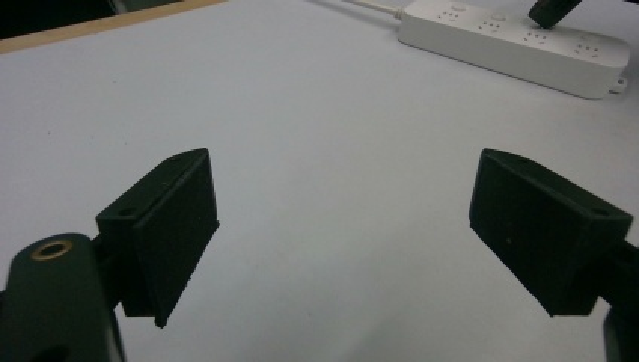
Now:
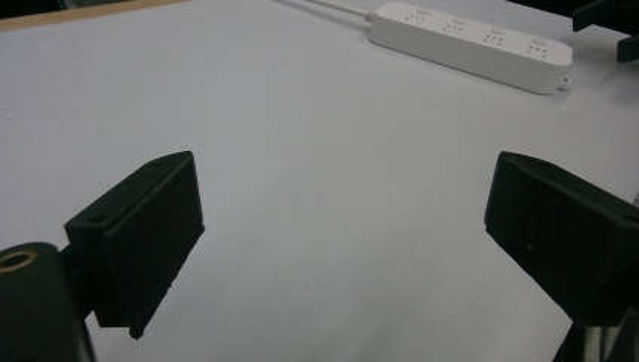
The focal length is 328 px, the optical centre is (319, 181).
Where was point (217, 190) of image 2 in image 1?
[231, 208]
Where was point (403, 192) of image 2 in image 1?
[421, 214]
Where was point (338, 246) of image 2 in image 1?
[347, 273]
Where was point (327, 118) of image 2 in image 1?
[347, 129]
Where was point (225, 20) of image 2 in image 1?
[252, 22]
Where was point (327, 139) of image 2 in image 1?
[345, 153]
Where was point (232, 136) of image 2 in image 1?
[250, 149]
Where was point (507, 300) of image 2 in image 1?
[526, 344]
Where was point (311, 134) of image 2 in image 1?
[329, 148]
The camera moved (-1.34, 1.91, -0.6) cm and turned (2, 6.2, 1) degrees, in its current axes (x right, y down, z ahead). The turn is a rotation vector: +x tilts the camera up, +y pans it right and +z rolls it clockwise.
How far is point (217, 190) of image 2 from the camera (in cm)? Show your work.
In image 1: (231, 208)
Lens distortion: small
With the camera's turn undone = (231, 208) rotated by (-2, -6.2, -1) degrees = (192, 223)
Shift in y = 223 - 190 = 33 px
Pixels from centre = 223 - 181 = 42 px
Depth = (focal length * move down - pixels from centre * move ahead) / shift = (328 * 1.91 - 42 * (-0.6)) / 33 = (626.48 - (-25.2)) / 33 = 651.68 / 33 = 19.7 cm
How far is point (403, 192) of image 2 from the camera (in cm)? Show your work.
In image 1: (421, 214)
Lens distortion: small
With the camera's turn undone = (421, 214) rotated by (-2, -6.2, -1) degrees = (384, 223)
Shift in y = 223 - 192 = 31 px
Pixels from centre = 223 - 181 = 42 px
Depth = (focal length * move down - pixels from centre * move ahead) / shift = (328 * 1.91 - 42 * (-0.6)) / 31 = (626.48 - (-25.2)) / 31 = 651.68 / 31 = 21.0 cm
